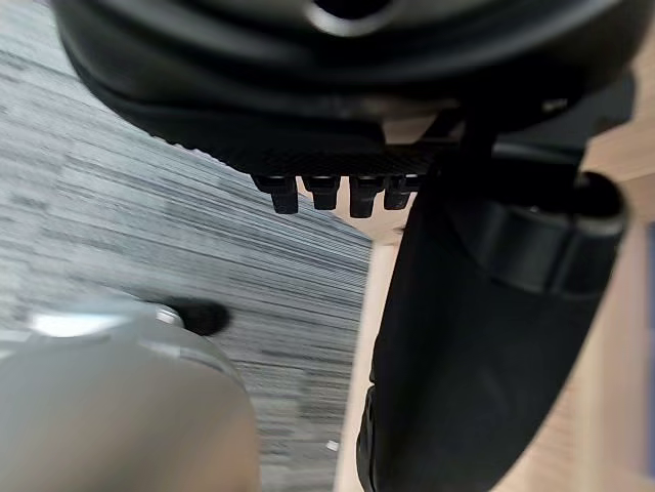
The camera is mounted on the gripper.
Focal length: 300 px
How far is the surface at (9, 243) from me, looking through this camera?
45.8 cm

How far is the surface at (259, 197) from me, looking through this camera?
62.8 cm

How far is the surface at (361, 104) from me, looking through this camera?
4.7 cm

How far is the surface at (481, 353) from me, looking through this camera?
4.7 cm

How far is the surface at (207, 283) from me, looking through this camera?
56.9 cm

